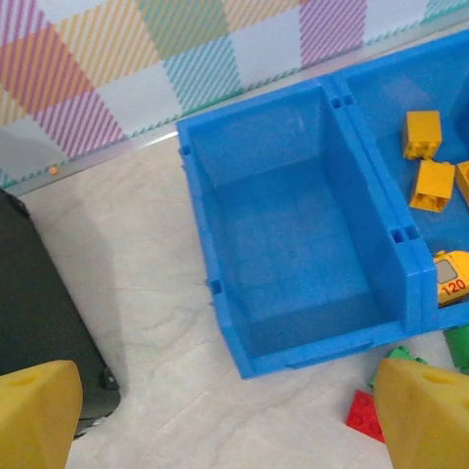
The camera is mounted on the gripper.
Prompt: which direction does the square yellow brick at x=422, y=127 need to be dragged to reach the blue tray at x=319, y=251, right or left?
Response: left

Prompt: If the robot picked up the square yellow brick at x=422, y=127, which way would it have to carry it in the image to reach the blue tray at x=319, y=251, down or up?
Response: down

